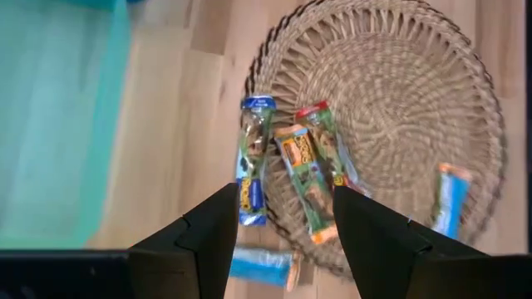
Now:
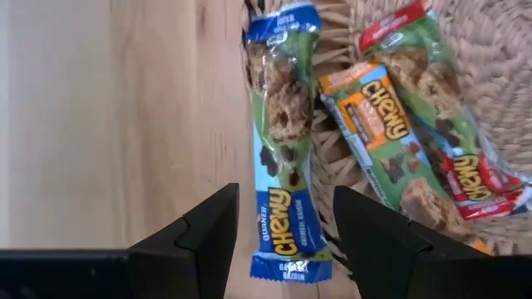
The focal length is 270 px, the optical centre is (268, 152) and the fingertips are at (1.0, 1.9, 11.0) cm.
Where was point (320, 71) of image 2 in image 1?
[276, 125]
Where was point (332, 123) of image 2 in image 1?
[278, 151]
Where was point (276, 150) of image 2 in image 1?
[247, 159]
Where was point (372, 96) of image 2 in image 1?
[298, 142]
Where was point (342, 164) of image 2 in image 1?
[281, 173]
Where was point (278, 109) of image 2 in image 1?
[251, 141]
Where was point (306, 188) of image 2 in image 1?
[259, 179]
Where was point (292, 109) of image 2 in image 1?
[257, 143]
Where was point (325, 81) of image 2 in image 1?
[278, 131]
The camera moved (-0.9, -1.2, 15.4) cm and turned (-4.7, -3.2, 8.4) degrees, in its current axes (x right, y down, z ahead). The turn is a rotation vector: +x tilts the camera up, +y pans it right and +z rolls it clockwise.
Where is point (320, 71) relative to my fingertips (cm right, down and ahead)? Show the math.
In image 1: (276, 125)
Lens distortion: small
Without the rotation = (276, 125) rotated by (4.7, 3.2, -8.4) degrees = (286, 100)
Parallax in x = 286 - 320 = -34 px
Pixels from centre = 286 - 268 = 18 px
Depth = (focal length * move right - pixels from centre * move ahead) / parallax = (270 * (-0.9) - 18 * 15.4) / (-34) = (-243 - 277.2) / (-34) = -520.2 / (-34) = 15.3 cm
Right of the camera = (x - centre x) * depth / focal length = (320 - 268) * 15.3 / 270 = 2.9 cm
Down from the camera = (y - centre y) * depth / focal length = (71 - 152) * 15.3 / 270 = -4.6 cm
Offset = (right, down, depth) - fingertips = (2.9, -4.6, 15.3) - (1.0, 1.9, 11.0) = (1.9, -6.5, 4.3) cm
If I closed now, would that point be between the fingertips? no
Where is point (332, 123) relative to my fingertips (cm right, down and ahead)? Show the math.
In image 1: (278, 151)
Lens distortion: small
Without the rotation = (278, 151) rotated by (4.7, 3.2, -8.4) degrees = (291, 126)
Parallax in x = 291 - 332 = -41 px
Pixels from centre = 291 - 268 = 23 px
Depth = (focal length * move right - pixels from centre * move ahead) / parallax = (270 * (-0.9) - 23 * 15.4) / (-41) = (-243 - 354.2) / (-41) = -597.2 / (-41) = 14.6 cm
Right of the camera = (x - centre x) * depth / focal length = (332 - 268) * 14.6 / 270 = 3.5 cm
Down from the camera = (y - centre y) * depth / focal length = (123 - 152) * 14.6 / 270 = -1.6 cm
Offset = (right, down, depth) - fingertips = (3.5, -1.6, 14.6) - (1.0, 1.9, 11.0) = (2.5, -3.5, 3.6) cm
If I closed now, would that point be between the fingertips? no
